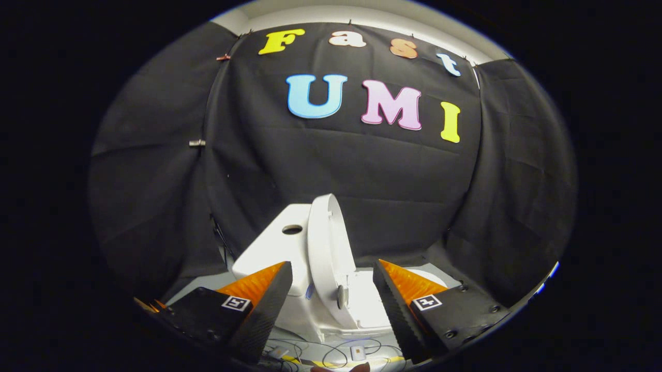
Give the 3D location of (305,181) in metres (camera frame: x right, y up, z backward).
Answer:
(-0.149, 0.069, -0.855)

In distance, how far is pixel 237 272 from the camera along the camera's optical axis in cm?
21.5

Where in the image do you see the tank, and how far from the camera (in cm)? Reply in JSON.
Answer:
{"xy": [274, 243], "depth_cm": 30.7}

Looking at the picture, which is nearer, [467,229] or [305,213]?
[305,213]

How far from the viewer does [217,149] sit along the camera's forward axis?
760 mm

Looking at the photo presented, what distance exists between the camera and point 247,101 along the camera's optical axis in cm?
70.0

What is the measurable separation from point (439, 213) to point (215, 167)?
1.444m

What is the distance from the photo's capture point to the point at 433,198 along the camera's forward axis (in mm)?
940

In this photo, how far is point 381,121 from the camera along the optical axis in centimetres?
78.1

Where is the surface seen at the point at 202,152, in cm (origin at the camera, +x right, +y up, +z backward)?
(-75.1, 26.5, -71.5)

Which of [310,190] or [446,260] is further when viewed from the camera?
[446,260]

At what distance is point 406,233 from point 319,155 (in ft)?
2.587

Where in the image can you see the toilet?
(362, 305)

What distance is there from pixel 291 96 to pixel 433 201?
3.557ft

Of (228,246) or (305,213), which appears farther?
(228,246)

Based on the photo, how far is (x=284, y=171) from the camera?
829 mm

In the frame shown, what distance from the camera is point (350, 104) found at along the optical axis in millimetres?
749

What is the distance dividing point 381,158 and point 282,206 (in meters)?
0.609

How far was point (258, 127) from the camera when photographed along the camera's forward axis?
74.9cm
